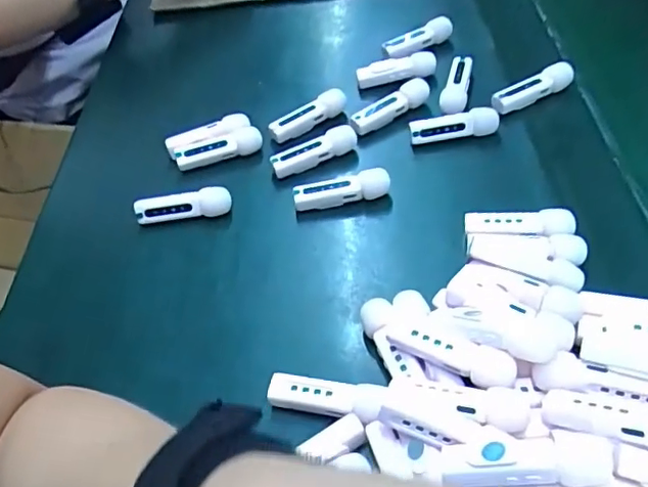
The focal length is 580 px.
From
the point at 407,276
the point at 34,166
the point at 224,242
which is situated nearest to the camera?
the point at 407,276

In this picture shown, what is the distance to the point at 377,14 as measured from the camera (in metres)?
0.576

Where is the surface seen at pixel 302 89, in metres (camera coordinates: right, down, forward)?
(-0.018, -0.126, 0.478)

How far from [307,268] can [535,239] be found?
0.448 ft

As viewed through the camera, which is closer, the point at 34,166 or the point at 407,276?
the point at 407,276

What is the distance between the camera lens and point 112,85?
700 millimetres

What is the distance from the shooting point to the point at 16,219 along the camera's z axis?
2.490 ft

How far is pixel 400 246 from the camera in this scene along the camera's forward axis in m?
0.375

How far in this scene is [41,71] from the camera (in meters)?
0.710

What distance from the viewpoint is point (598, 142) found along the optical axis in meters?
0.425

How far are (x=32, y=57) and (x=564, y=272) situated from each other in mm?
663

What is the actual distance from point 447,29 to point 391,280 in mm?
259

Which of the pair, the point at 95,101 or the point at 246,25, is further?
the point at 95,101

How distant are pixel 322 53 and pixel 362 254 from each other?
234 millimetres

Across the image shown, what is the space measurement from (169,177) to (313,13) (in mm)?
240

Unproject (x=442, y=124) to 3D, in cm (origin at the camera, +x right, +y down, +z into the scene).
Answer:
(8.5, -8.6, 41.9)

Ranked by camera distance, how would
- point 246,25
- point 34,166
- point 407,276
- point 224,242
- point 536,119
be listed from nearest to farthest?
point 407,276 < point 224,242 < point 536,119 < point 246,25 < point 34,166

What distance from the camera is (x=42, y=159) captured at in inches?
26.64

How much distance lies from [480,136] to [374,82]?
10.4cm

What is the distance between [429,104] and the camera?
1.484 feet

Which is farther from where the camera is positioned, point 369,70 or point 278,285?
point 369,70

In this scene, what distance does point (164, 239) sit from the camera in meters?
0.398

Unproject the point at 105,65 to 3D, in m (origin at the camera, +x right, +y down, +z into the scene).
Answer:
(-0.259, -0.210, 0.690)
